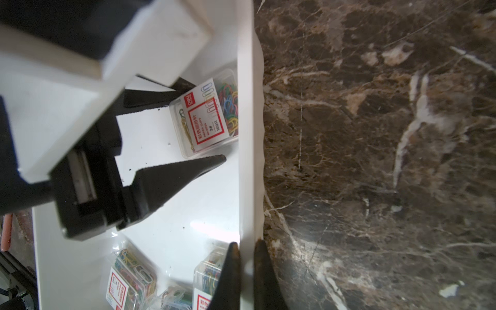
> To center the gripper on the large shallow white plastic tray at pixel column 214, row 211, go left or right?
Left.
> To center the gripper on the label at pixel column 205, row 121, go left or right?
Left.
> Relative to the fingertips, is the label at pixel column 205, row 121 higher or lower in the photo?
Higher.
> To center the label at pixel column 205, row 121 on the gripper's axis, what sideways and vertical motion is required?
Left by 36 millimeters, up by 46 millimeters.
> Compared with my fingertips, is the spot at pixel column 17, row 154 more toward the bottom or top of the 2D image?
Top.
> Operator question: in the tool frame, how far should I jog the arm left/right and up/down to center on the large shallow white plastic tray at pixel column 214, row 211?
Left by 34 millimeters, down by 37 millimeters.
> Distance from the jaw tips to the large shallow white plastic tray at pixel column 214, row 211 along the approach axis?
Around 68 millimeters.
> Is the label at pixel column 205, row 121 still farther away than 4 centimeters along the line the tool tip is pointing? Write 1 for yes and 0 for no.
1
